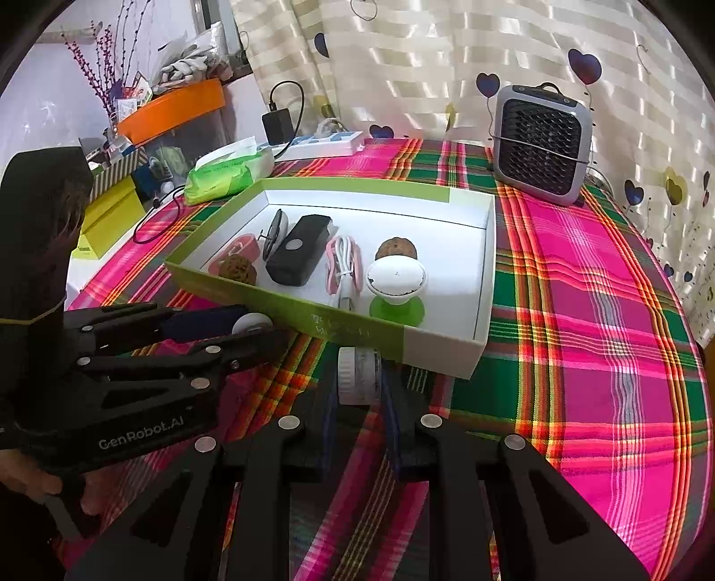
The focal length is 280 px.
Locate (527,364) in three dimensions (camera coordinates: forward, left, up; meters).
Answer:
(0.132, -0.098, -0.037)

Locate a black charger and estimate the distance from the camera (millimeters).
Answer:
(277, 123), 406 millimeters

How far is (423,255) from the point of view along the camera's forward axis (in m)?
0.203

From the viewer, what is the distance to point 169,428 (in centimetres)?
6.7

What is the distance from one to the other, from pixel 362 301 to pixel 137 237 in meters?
0.407

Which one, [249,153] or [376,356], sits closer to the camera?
[376,356]

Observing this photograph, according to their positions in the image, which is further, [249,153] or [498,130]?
[249,153]

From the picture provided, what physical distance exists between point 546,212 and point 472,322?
0.191 meters

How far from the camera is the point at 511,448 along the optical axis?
0.202 feet

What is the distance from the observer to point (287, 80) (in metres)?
0.395

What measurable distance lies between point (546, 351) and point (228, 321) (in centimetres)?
20.0

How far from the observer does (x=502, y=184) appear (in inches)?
11.20

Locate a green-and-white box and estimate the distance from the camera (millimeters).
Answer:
(429, 353), 127 millimeters

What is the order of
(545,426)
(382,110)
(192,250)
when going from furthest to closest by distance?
(382,110) > (192,250) > (545,426)

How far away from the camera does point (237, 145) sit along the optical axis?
33.2 cm

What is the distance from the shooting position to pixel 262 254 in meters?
0.230

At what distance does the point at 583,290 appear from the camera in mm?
161

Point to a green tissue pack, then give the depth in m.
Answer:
[230,172], 0.340 m

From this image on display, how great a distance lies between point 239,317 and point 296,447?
0.117 meters

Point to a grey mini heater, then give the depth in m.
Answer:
(541,143), 0.214 m

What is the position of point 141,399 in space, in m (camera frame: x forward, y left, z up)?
(0.067, 0.073, -0.034)
